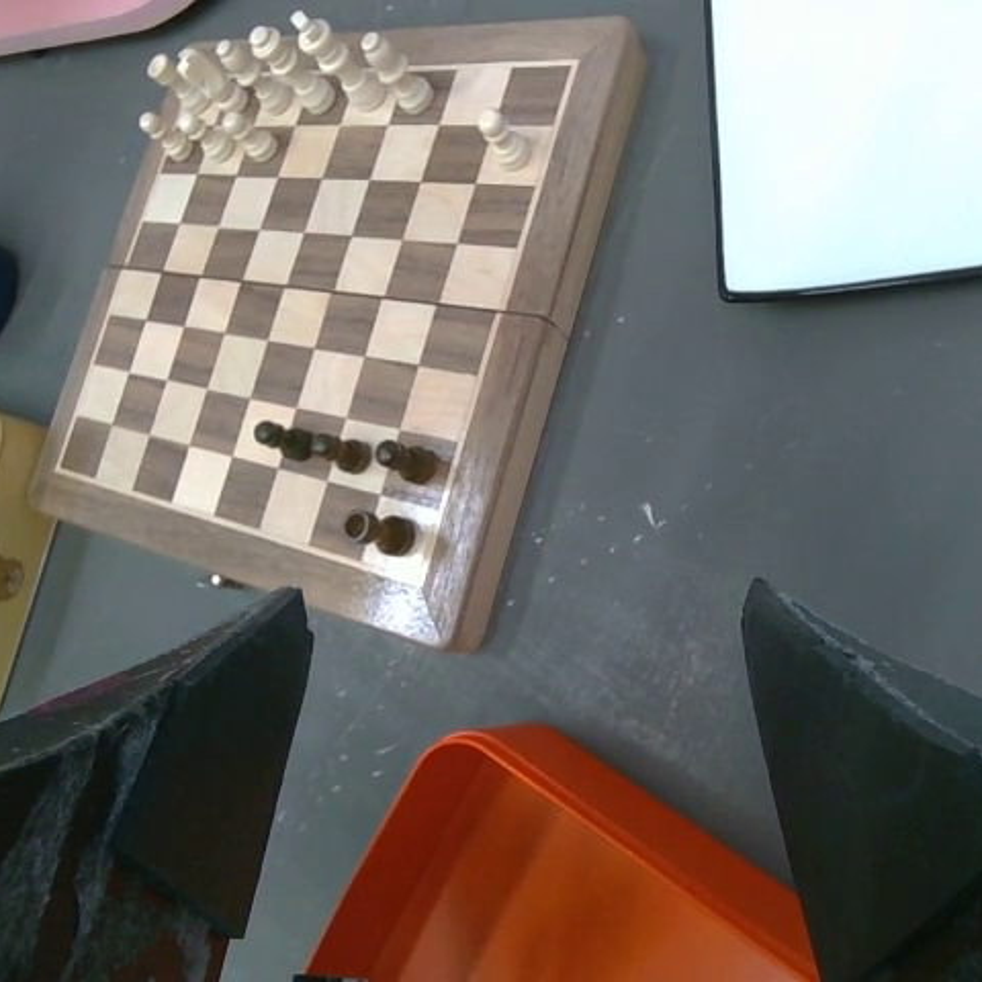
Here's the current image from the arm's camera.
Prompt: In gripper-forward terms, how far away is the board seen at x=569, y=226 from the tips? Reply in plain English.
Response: The approach-axis offset between the TCP and the board seen at x=569, y=226 is 0.224 metres.

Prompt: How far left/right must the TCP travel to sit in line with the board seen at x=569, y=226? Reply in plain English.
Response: To be in line with the board seen at x=569, y=226, the fingertips should slide 0.014 metres to the right.

